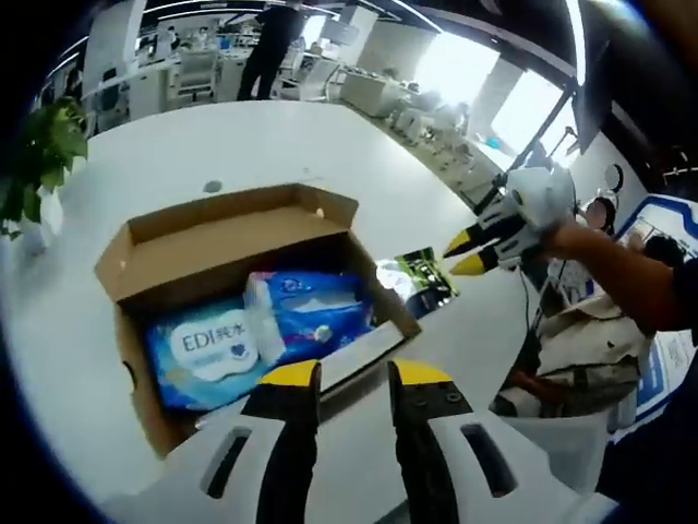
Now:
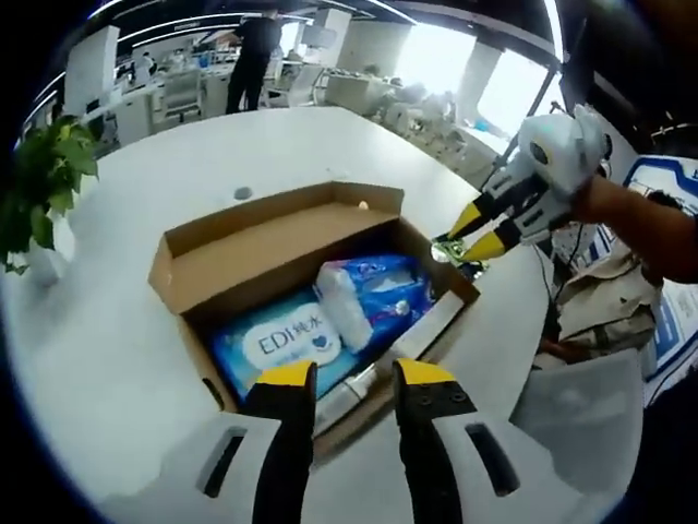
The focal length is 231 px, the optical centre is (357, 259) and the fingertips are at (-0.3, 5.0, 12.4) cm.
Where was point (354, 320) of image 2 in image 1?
[268, 336]
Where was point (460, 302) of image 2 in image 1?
[398, 336]
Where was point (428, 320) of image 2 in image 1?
[353, 350]
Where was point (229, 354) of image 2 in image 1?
[158, 346]
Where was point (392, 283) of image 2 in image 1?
[319, 304]
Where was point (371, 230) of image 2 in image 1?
[316, 242]
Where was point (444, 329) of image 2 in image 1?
[372, 362]
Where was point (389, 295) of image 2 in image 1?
[311, 317]
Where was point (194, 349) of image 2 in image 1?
[124, 338]
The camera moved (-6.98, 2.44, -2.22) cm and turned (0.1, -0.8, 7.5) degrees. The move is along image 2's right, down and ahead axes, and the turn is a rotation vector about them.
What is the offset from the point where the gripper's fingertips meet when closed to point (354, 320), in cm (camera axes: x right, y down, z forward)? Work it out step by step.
Same point in image 1: (268, 336)
Lens distortion: too large to triangulate
Depth ≈ 22.4 cm
Right of the camera ≈ -0.3 cm
Down from the camera ≈ 6.1 cm
From the fingertips = (right, down, depth) - fingertips = (-0.3, 6.1, 22.4) - (-0.3, 5.0, 12.4) = (0.0, 1.1, 10.0) cm
Between the fingers? no
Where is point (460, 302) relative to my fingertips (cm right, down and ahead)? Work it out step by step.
Same point in image 1: (398, 336)
Lens distortion: too large to triangulate
Depth ≈ 27.1 cm
Right of the camera ≈ 13.2 cm
Down from the camera ≈ 5.5 cm
From the fingertips = (right, down, depth) - fingertips = (13.2, 5.5, 27.1) - (-0.3, 5.0, 12.4) = (13.5, 0.5, 14.7) cm
Between the fingers? no
